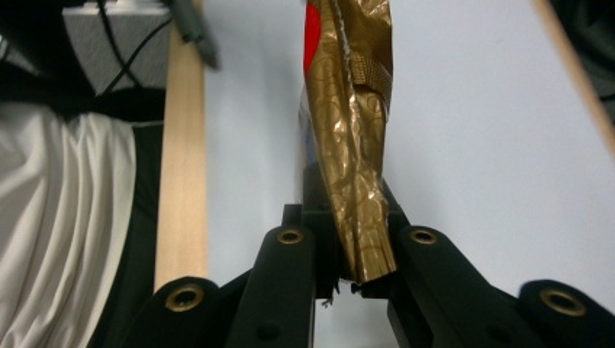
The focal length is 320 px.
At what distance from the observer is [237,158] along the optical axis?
0.360 m

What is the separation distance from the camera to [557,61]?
445 mm

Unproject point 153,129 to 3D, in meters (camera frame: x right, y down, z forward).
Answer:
(-0.216, -0.062, 0.441)

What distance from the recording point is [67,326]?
0.975 ft

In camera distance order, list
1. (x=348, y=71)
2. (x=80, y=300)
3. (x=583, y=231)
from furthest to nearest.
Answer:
(x=583, y=231)
(x=80, y=300)
(x=348, y=71)

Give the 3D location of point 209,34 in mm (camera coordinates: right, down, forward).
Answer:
(-132, -189, 426)

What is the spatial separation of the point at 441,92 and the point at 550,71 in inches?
6.66

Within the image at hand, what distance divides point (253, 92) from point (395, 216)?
0.345 meters

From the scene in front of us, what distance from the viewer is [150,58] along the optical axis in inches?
51.43

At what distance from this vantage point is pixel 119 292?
33.1cm

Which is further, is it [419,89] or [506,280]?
[419,89]

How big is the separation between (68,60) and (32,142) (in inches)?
6.76

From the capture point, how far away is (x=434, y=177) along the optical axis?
1.205 ft

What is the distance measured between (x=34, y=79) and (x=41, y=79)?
0.034 feet

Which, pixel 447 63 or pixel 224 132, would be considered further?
pixel 447 63

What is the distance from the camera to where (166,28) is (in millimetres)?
1337

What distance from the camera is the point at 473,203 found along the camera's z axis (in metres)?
0.358

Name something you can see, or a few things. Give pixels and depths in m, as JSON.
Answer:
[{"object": "foil", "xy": [353, 180], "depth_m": 0.078}]
